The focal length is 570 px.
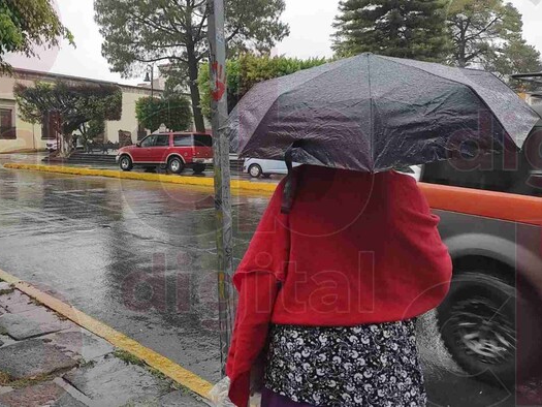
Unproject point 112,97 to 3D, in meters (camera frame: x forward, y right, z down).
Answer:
(31.58, -8.97, -5.97)

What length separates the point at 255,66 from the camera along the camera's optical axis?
2510 cm

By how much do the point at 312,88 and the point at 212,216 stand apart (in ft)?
31.9

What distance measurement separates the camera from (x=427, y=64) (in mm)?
1979

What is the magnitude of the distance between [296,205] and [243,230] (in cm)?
759

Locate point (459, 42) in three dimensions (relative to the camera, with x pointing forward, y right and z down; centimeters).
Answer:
(3688, 1213, -1032)

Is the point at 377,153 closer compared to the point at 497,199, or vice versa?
the point at 377,153

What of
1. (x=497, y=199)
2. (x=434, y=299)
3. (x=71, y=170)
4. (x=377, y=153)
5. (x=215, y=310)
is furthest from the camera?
(x=71, y=170)

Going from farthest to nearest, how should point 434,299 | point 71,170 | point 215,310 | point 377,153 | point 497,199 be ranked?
point 71,170 → point 215,310 → point 497,199 → point 434,299 → point 377,153

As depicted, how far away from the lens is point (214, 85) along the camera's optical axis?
2811 mm

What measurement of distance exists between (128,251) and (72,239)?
1389 millimetres

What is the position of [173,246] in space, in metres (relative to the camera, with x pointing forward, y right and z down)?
(8.18, -1.41, 0.62)

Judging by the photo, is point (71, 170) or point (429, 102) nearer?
point (429, 102)

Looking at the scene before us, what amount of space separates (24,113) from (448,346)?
33.7 metres

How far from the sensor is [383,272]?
1881 mm

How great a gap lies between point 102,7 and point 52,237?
26467 millimetres

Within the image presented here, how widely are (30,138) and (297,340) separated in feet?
140

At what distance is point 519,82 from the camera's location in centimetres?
456

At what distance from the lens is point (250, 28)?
31.4 m

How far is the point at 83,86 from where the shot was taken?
31.9 meters

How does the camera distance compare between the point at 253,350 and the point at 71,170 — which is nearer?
the point at 253,350

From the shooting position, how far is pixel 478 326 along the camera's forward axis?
3.85 metres

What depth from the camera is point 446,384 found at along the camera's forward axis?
3779 mm
